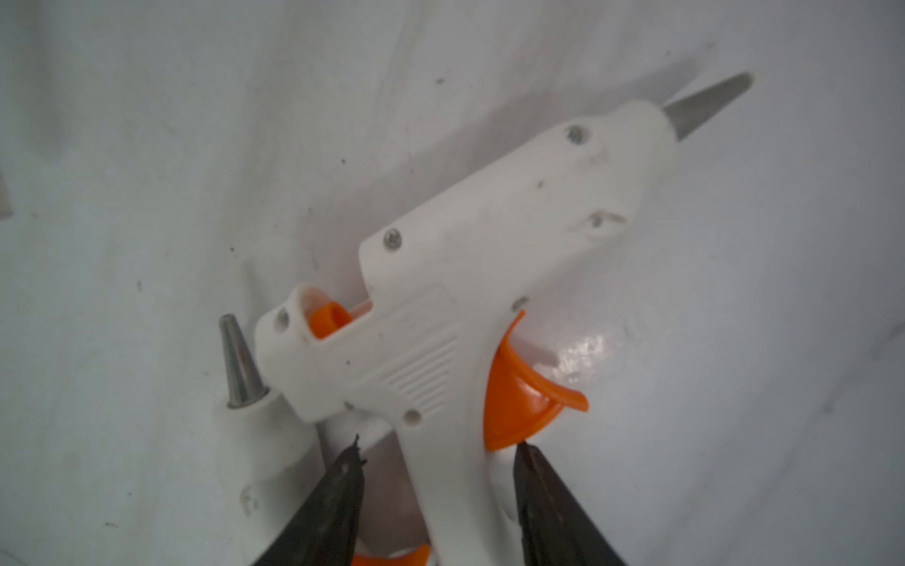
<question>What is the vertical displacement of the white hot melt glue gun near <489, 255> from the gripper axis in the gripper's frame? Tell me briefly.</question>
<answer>Moving 2.5 in up aligns it.</answer>
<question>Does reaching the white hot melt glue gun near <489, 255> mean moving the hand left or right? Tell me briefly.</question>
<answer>right</answer>
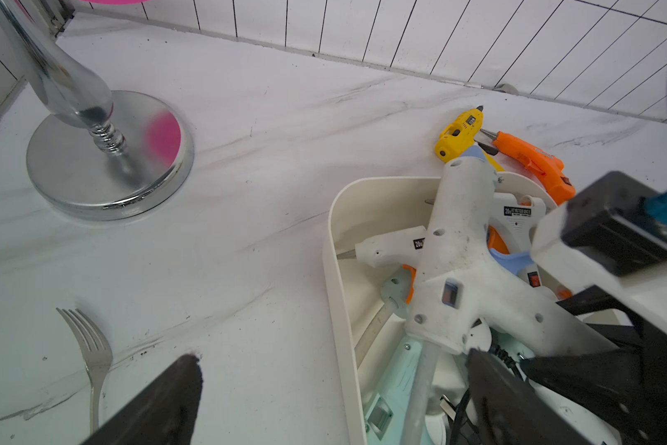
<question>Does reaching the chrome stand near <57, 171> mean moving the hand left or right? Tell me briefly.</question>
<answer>left</answer>
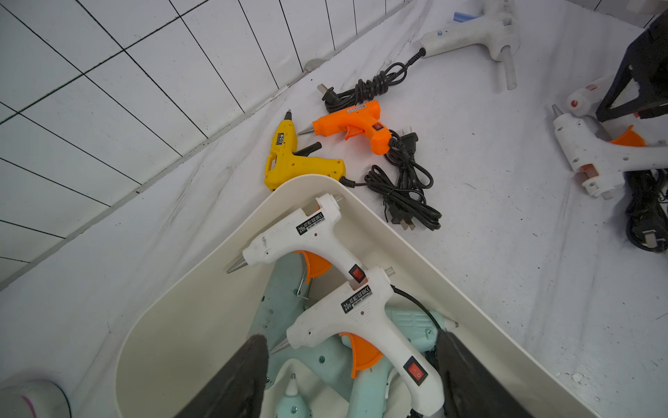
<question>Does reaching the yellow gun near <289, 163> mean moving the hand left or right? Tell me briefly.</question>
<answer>left</answer>
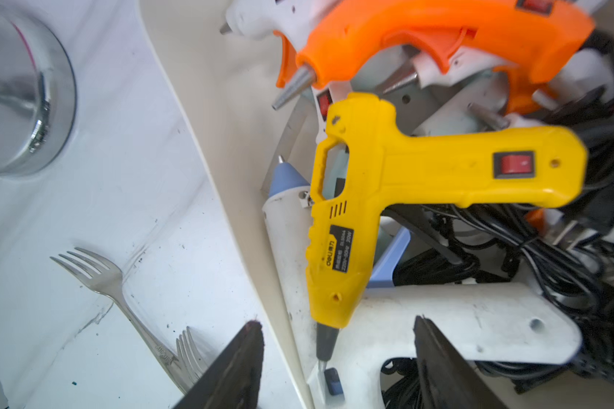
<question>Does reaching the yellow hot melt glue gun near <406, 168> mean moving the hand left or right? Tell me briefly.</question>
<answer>right</answer>
